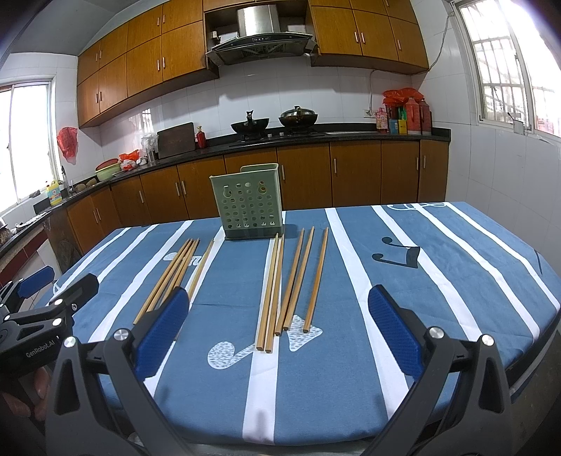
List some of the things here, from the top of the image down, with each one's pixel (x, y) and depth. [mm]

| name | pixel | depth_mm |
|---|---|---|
| red plastic bag | [396, 98] | 1551 |
| black wok | [298, 116] | 1513 |
| red bottle | [413, 124] | 1496 |
| red bottle | [426, 126] | 1512 |
| black wok | [250, 126] | 1517 |
| red bottle | [201, 139] | 1834 |
| red plastic bag | [134, 155] | 1829 |
| green plastic basket | [248, 201] | 419 |
| wooden chopstick | [176, 281] | 337 |
| wooden chopstick | [159, 288] | 315 |
| wooden chopstick | [287, 323] | 240 |
| wooden chopstick | [307, 325] | 235 |
| wooden chopstick | [278, 327] | 238 |
| wooden chopstick | [270, 334] | 231 |
| wooden chopstick | [260, 343] | 218 |

